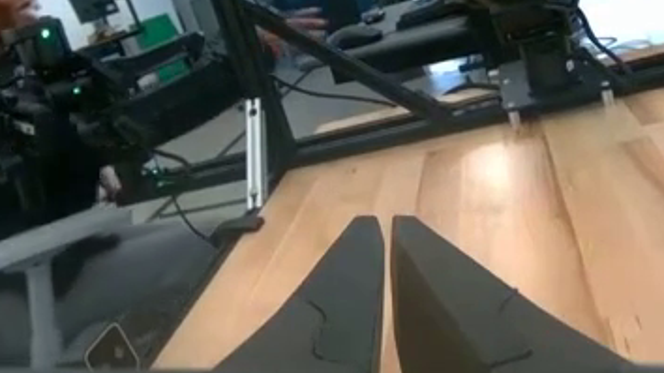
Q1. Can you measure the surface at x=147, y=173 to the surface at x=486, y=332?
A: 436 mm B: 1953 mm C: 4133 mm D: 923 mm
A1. D

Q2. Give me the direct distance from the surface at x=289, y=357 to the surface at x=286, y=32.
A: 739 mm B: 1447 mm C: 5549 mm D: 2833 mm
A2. A

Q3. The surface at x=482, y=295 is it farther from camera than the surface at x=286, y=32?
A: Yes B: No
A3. B

